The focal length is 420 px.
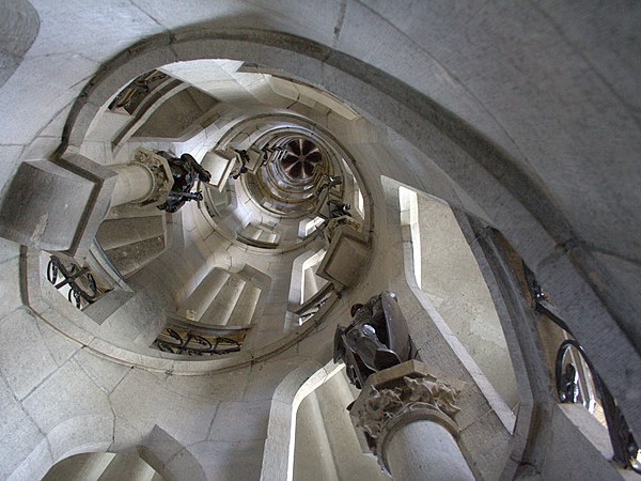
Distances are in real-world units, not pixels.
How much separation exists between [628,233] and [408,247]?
16.8 feet

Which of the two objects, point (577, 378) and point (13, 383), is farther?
point (13, 383)

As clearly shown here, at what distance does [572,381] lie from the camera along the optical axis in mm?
2682

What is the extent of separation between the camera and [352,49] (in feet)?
7.77

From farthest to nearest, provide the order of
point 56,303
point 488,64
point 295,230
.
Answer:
point 295,230 > point 56,303 > point 488,64

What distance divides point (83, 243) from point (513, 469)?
15.1 feet

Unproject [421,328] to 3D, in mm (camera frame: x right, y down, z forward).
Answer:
(1260, 1100, 5175)

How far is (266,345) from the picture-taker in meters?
7.45

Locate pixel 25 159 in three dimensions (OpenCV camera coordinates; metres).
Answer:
(-2.77, -0.76, 3.94)

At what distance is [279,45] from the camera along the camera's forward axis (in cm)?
288

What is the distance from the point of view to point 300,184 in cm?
1848

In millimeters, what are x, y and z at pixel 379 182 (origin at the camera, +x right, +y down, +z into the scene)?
(985, -965, 6890)

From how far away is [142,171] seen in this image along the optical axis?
819cm

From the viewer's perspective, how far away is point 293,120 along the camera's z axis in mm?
10025

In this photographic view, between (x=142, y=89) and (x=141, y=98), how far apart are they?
0.61 feet

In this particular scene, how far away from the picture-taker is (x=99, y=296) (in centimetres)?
789

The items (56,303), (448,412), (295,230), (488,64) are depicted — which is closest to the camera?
(488,64)

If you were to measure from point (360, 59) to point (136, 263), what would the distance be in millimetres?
8556

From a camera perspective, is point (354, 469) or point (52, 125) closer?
point (52, 125)

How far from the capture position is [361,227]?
860 cm

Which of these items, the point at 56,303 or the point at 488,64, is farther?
the point at 56,303

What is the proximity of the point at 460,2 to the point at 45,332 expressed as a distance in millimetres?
6270

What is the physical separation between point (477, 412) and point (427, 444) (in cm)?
109
